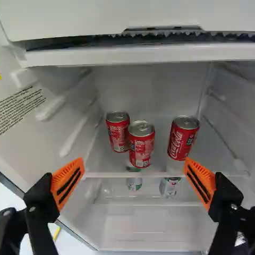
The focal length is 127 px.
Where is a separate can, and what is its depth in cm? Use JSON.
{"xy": [182, 139], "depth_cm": 27.2}
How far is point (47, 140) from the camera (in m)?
0.21
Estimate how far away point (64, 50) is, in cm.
14.9
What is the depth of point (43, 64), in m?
0.16
